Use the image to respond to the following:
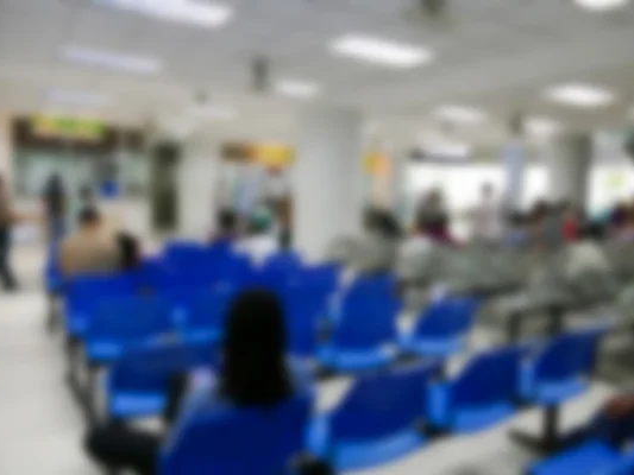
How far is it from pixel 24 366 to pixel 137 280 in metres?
1.05

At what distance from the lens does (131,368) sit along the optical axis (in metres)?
2.43

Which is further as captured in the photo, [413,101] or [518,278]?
[413,101]

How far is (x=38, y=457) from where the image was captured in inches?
116

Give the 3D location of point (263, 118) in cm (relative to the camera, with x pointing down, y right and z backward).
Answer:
(-282, -126, -1331)

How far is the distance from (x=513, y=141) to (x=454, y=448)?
14.0 meters

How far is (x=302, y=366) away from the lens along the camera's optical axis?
189cm

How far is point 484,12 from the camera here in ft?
15.8

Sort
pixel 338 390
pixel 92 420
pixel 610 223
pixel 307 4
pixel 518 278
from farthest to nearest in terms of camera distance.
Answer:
pixel 610 223 > pixel 518 278 > pixel 307 4 > pixel 338 390 > pixel 92 420

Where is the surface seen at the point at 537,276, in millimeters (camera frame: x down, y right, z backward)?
(372, 2119, -5401)

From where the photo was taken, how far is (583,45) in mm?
5583

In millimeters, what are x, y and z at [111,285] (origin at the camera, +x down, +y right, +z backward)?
(343, -1464, -4029)

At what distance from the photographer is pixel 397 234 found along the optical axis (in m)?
8.99

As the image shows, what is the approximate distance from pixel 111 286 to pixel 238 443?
2728 millimetres

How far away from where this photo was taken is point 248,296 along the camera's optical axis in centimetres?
175

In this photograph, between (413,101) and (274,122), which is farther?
(274,122)

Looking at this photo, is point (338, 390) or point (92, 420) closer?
point (92, 420)

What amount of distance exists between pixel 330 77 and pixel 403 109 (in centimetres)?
225

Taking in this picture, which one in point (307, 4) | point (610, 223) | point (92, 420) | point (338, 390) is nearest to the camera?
point (92, 420)

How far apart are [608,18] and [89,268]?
4.93 m

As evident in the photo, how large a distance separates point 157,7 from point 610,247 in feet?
18.9

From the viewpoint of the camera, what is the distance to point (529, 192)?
803 inches

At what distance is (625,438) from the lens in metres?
2.17
